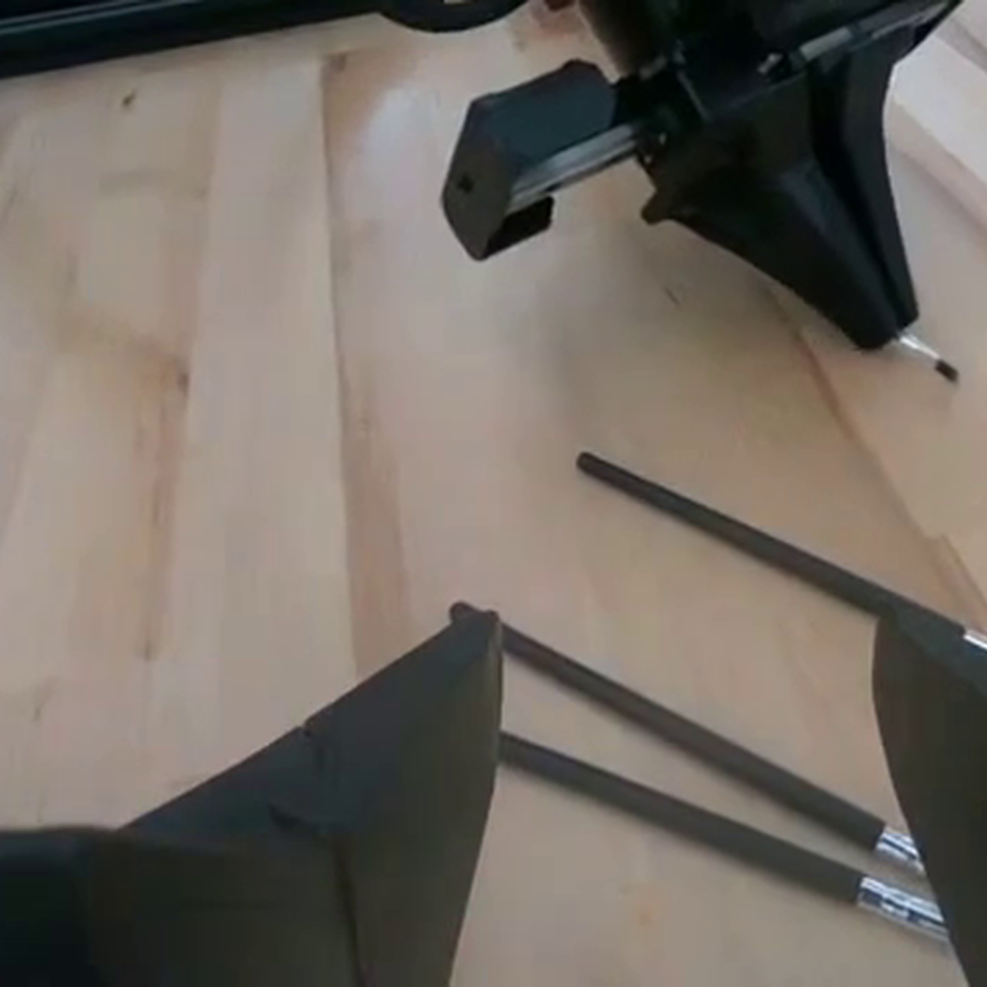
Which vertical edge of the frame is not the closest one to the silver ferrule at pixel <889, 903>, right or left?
left
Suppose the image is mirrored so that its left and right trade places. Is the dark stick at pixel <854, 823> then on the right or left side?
left
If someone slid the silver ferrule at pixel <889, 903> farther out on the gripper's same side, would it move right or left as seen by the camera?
right
